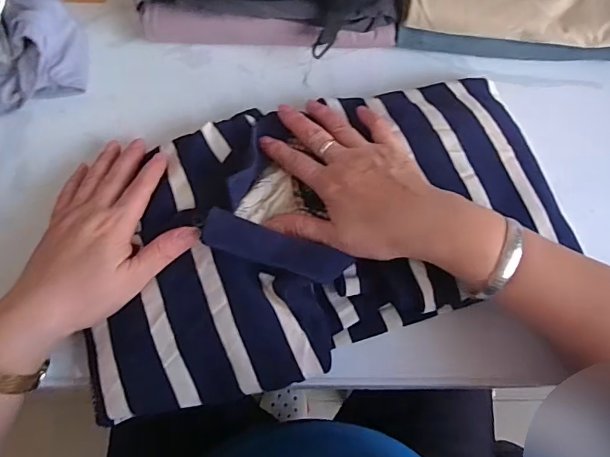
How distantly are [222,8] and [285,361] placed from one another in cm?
31.1

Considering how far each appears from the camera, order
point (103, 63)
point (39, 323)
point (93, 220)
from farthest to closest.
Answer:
1. point (103, 63)
2. point (93, 220)
3. point (39, 323)

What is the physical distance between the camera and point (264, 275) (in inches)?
13.78

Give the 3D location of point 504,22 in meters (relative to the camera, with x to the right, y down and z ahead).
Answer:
(0.183, -0.190, 0.415)

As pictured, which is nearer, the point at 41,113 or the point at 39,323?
the point at 39,323

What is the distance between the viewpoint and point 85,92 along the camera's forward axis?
445 mm

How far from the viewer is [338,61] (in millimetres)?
466

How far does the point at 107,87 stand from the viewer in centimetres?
44.9

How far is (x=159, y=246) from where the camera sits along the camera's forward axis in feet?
1.14

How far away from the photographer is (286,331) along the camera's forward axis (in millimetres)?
327

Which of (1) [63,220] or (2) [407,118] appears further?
(2) [407,118]

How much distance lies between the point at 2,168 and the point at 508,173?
43.9cm

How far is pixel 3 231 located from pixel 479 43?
0.48 metres

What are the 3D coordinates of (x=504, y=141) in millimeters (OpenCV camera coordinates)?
(175, -77, 396)

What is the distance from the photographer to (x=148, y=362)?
33.0 centimetres

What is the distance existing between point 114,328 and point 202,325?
0.07 metres

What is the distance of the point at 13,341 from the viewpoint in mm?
308

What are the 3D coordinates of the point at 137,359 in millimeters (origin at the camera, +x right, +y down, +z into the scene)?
(-119, 93, 332)

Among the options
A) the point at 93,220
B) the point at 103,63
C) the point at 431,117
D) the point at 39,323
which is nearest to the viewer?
the point at 39,323

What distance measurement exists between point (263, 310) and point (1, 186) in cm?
26.0

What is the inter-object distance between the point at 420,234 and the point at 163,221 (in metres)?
0.20

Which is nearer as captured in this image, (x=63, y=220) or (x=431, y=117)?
(x=63, y=220)

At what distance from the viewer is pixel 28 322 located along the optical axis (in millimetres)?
313
